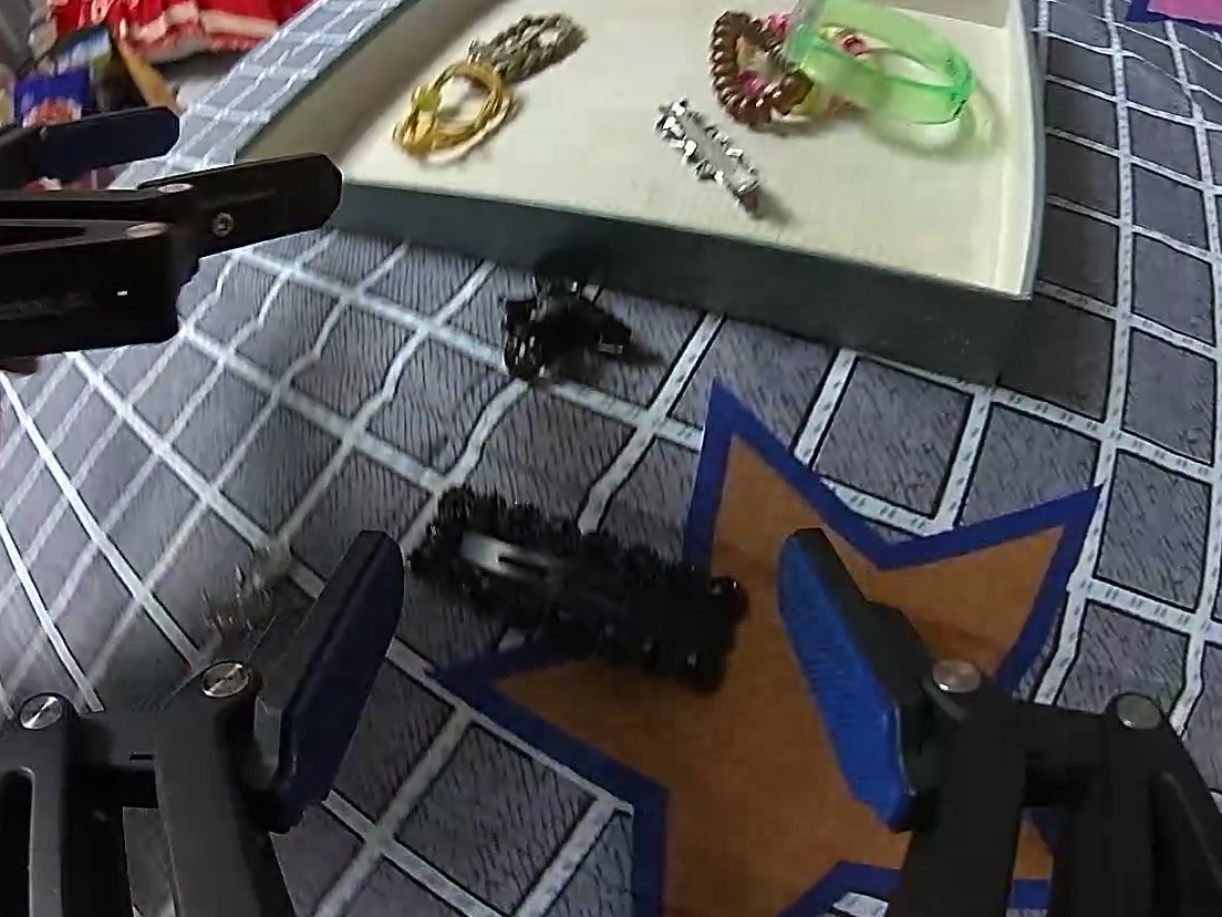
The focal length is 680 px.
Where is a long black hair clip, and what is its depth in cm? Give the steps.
Location: (577, 593)
Opposite edges: (553, 650), (598, 530)
Size in pixels = √((598 − 553)² + (650 − 530)²) = 128 px
Actual size ≈ 3.0 cm
Depth = focal length × actual size / size in pixels = 680 × 3.0 / 128 = 15.9 cm
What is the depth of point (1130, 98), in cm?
20.5
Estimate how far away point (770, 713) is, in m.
0.129
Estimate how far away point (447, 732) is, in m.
0.141
